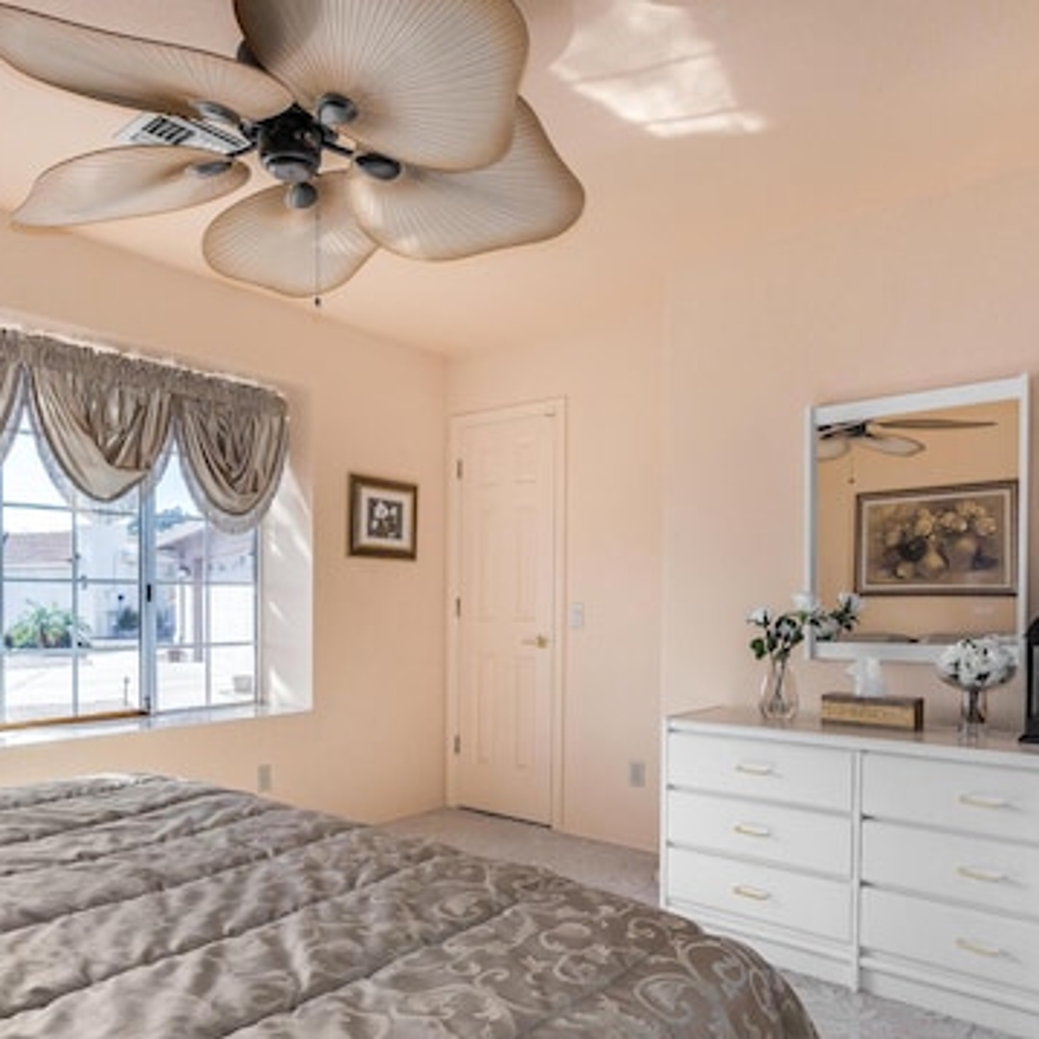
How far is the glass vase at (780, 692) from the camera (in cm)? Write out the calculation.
Endpoints: (778, 656), (777, 720)
True size ~ 22.0 cm
Apparent size = sqrt((778 - 777)**2 + (720 - 656)**2) = 64 px
Focal length ~ 890 px
Depth = focal length * true size / apparent size = 890 * 22.0 / 64 = 305.9 cm
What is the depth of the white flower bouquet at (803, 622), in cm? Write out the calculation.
Endpoints: (749, 640), (860, 605)
True size ~ 40.3 cm
Apparent size = sqrt((860 - 749)**2 + (640 - 605)**2) = 116 px
Depth = focal length * true size / apparent size = 890 * 40.3 / 116 = 309.2 cm
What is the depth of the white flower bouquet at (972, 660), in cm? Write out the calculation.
Endpoints: (935, 663), (1019, 663)
True size ~ 25.2 cm
Apparent size = 1019 - 935 = 84 px
Depth = focal length * true size / apparent size = 890 * 25.2 / 84 = 267.0 cm
